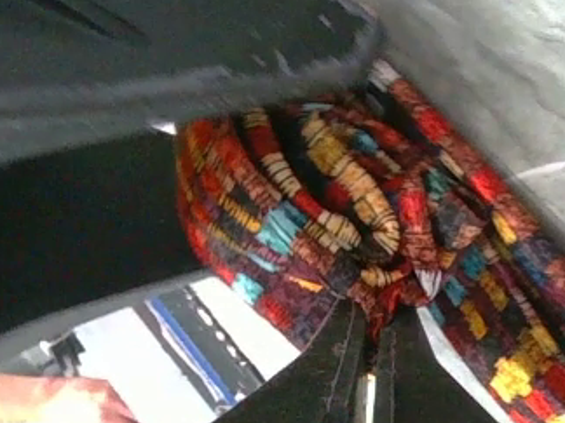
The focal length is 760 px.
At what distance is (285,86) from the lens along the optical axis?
4.41 inches

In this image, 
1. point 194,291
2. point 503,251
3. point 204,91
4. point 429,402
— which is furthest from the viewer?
point 194,291

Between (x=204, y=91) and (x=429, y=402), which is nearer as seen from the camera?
(x=429, y=402)

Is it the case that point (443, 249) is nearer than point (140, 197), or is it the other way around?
point (443, 249)

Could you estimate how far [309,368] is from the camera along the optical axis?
10.2cm

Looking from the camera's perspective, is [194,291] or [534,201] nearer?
[534,201]

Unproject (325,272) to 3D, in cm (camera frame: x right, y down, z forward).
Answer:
(0.8, 1.1, 14.1)

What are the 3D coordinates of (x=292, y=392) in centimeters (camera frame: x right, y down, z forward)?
(0.1, 2.2, 9.3)

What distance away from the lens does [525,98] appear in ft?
0.378

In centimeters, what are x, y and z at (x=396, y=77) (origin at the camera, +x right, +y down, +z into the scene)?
(2.1, -2.5, 13.7)

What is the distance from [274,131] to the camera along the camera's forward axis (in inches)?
5.85

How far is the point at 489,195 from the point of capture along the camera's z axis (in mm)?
128

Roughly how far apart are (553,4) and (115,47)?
0.201 ft

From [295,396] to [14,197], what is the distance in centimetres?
11.7

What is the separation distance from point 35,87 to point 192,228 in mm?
65

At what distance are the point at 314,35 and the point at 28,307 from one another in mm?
98

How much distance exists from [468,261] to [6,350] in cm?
10.5

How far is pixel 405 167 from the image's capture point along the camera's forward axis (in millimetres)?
137

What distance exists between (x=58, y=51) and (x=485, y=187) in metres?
0.070

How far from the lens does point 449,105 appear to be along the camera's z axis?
0.132 metres

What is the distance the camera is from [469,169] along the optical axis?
0.426 ft

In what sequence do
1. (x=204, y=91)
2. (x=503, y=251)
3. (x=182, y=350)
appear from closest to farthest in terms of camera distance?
(x=204, y=91)
(x=503, y=251)
(x=182, y=350)

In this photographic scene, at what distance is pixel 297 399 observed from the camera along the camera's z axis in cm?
9.1
